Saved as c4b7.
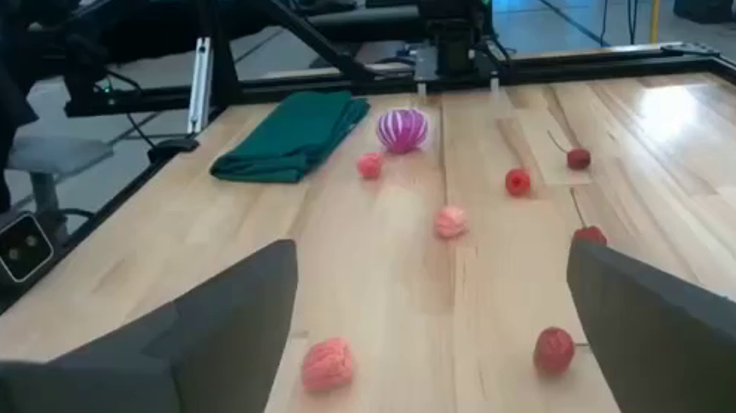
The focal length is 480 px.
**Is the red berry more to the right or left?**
Right.

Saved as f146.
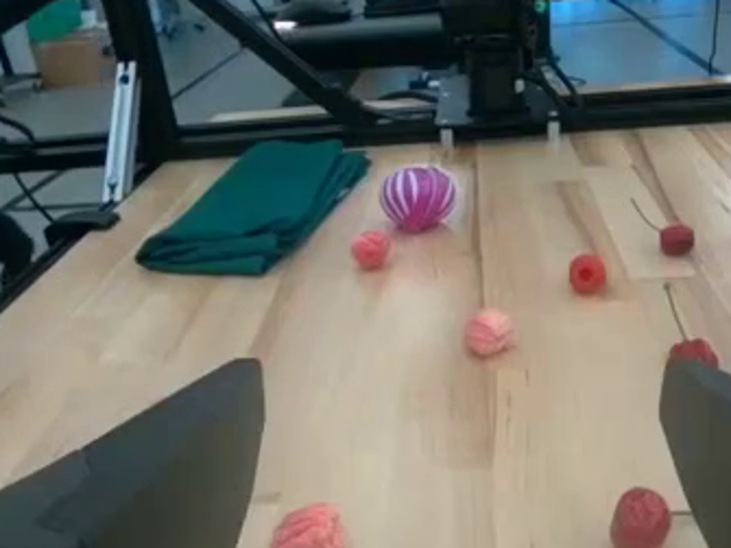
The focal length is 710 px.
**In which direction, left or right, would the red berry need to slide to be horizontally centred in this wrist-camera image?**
Left.

